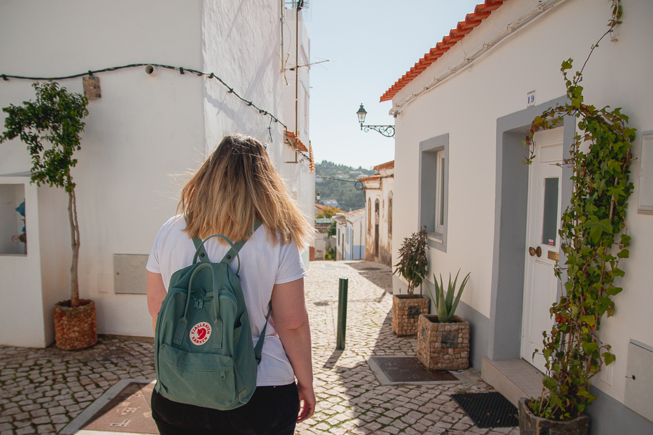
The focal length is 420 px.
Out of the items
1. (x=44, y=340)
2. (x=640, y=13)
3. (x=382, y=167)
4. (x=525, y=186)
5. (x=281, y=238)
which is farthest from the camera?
(x=382, y=167)

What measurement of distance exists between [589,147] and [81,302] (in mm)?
5273

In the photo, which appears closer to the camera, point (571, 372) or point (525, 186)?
point (571, 372)

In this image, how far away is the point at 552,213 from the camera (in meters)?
3.71

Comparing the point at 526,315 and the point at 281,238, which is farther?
the point at 526,315

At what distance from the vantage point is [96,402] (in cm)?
359

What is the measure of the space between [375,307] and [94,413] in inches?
193

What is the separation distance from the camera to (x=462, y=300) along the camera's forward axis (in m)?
4.86

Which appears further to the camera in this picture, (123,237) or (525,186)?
(123,237)

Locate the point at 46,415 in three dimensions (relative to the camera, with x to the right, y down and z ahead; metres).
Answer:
(-2.26, 1.60, 3.35)

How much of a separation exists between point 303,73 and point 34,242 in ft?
42.7

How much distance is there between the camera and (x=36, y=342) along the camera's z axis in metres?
4.72

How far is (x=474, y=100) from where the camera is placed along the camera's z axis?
456cm

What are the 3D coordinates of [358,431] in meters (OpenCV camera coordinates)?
(0.25, 1.67, 3.25)

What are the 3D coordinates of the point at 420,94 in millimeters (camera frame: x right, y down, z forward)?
(1400, -1844, 6227)

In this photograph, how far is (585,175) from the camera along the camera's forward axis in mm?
2674

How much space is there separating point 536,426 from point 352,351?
2644mm

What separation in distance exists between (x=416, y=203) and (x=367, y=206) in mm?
13265

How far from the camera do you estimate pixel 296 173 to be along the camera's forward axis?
12812 mm

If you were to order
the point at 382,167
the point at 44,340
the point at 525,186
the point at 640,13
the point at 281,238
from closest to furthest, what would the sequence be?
the point at 281,238 < the point at 640,13 < the point at 525,186 < the point at 44,340 < the point at 382,167

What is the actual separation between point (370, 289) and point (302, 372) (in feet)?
26.0

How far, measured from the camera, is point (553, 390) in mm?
2732

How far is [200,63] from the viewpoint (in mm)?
4871
